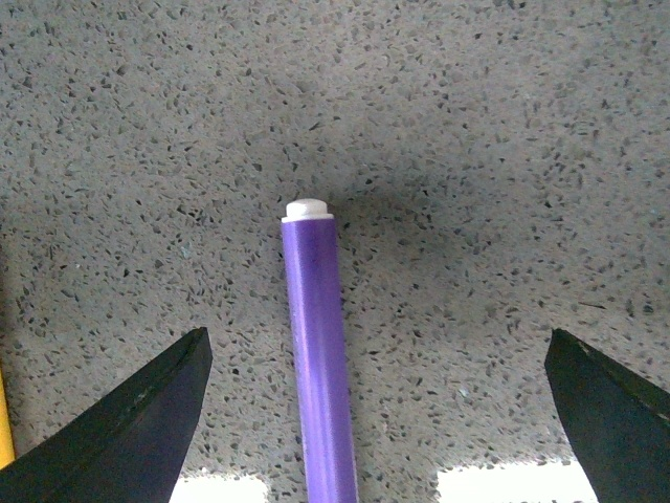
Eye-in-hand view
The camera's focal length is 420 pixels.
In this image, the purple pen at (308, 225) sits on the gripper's left.
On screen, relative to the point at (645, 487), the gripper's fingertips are higher.
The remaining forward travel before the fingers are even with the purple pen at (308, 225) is 2.9cm.
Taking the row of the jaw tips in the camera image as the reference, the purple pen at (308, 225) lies above it.
